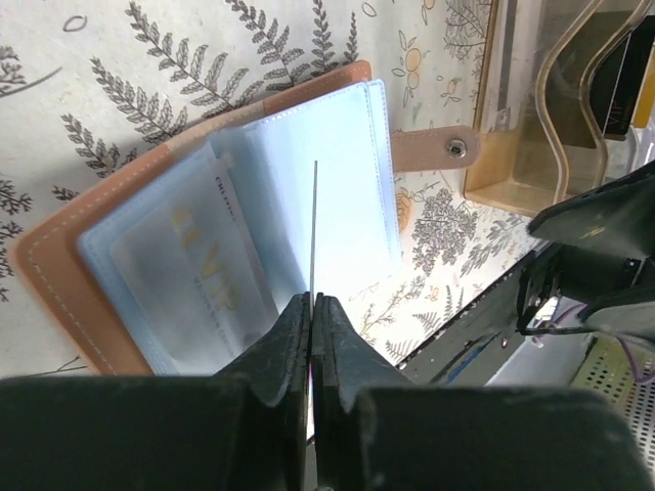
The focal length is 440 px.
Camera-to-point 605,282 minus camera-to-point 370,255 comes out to 0.240 metres.
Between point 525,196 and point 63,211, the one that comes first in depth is point 63,211.
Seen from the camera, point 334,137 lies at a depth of 0.174 metres.
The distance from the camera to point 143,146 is 0.141 metres.
